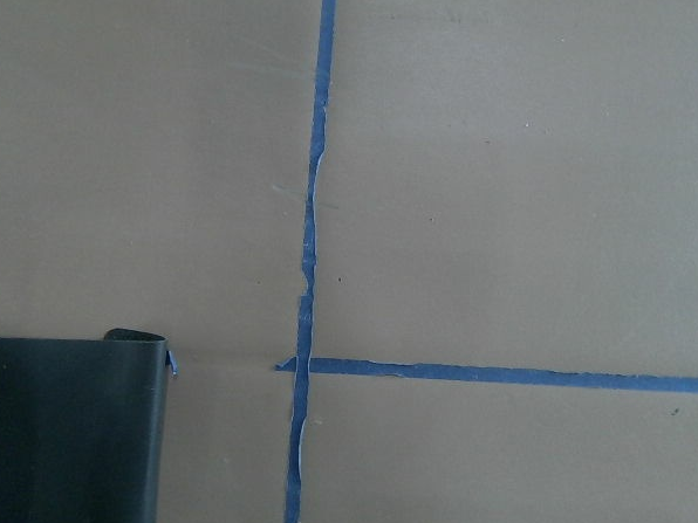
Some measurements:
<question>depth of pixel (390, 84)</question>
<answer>376 millimeters or so.</answer>
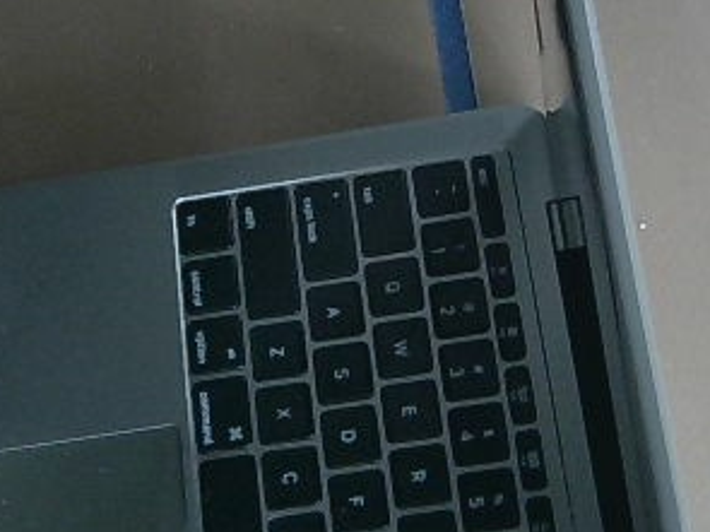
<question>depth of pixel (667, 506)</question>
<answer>175 millimeters or so.</answer>
